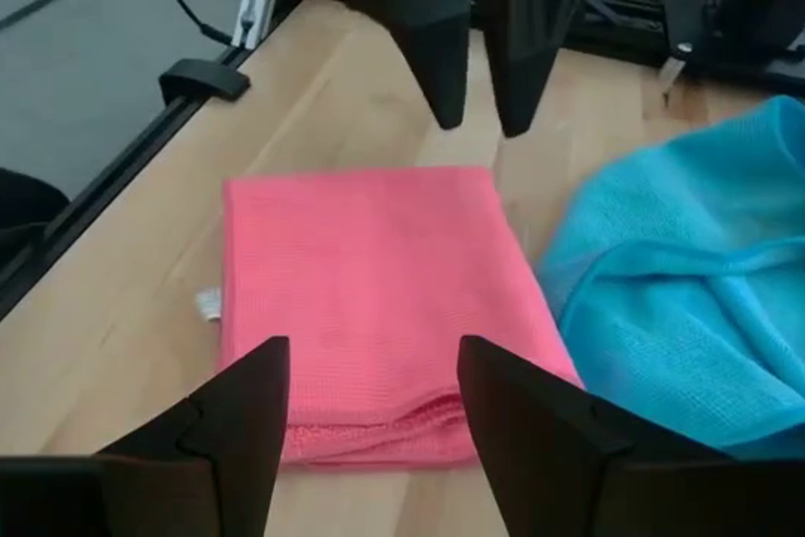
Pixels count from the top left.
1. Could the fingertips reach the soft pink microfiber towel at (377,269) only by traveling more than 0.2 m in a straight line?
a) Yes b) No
b) No
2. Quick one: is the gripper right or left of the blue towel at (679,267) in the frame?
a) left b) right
a) left
